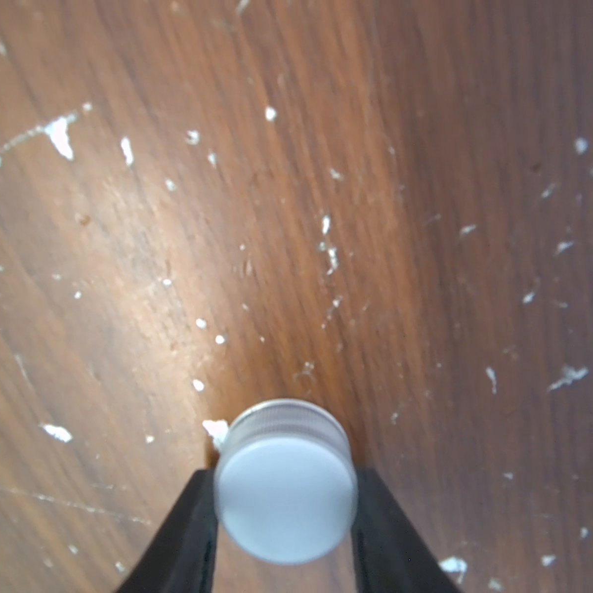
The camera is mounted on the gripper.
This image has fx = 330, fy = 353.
Query: What width must the gripper clear to close on the white cap @ (285, 474)? Answer in centimetres.
Result: roughly 3.3 centimeters
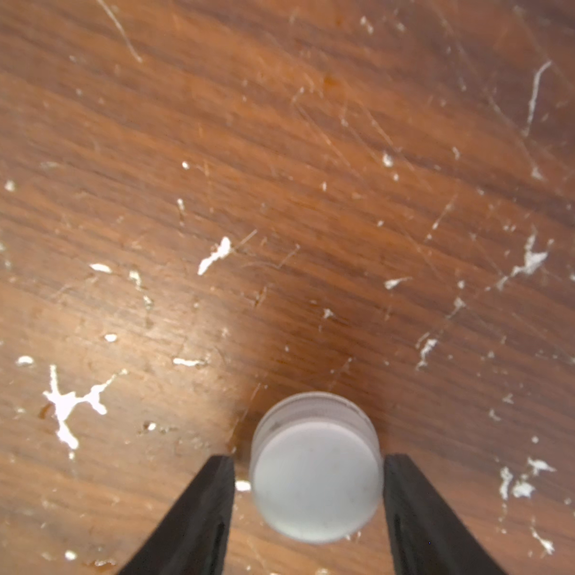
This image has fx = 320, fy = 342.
Query: What width must the gripper clear to close on the white bottle cap @ (315, 452)? Answer in centimetres.
Result: roughly 3.6 centimeters
